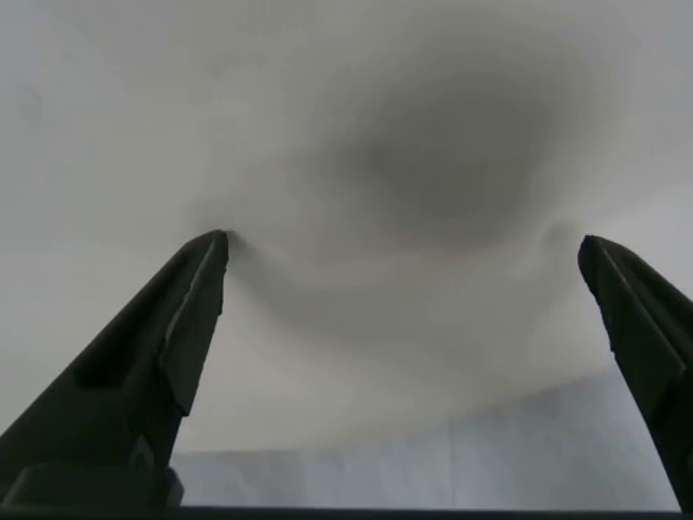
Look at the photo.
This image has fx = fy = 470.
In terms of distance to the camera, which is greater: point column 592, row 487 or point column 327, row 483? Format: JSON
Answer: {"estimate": "point column 327, row 483"}
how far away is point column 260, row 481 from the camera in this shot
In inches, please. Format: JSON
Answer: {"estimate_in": 30.9}
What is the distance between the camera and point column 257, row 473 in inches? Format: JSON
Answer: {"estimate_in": 31.1}
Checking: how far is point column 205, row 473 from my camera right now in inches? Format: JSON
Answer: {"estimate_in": 33.4}
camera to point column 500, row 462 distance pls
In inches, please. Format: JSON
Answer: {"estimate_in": 23.3}
